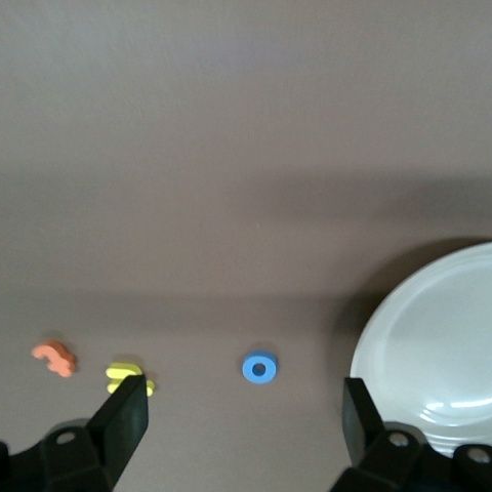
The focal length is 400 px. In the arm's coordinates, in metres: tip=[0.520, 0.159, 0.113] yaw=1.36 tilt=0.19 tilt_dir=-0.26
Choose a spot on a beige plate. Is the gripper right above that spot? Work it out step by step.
Beige plate: at (488, 347)
Going straight down, the gripper lands at: (258, 280)
Error right in the picture: about 0.169 m
Error up in the picture: about -0.055 m
Picture right, in the arm's axes = (cos(yaw), sin(yaw)) = (cos(1.36), sin(1.36)) = (0.209, 0.978)
Picture up, in the arm's axes = (-sin(yaw), cos(yaw)) = (-0.978, 0.209)
Move = error right * picture right + error up * picture up = 0.169 * (0.209, 0.978) + (-0.055) * (-0.978, 0.209) = (0.089, 0.154) m
Target = tip + move = (0.520, 0.159) + (0.089, 0.154) = (0.609, 0.313) m
Length of the move = sqrt(0.089^2 + 0.154^2) = 0.178 m
Lined up (within 0.02 m)? 0.178 >= 0.02, so no
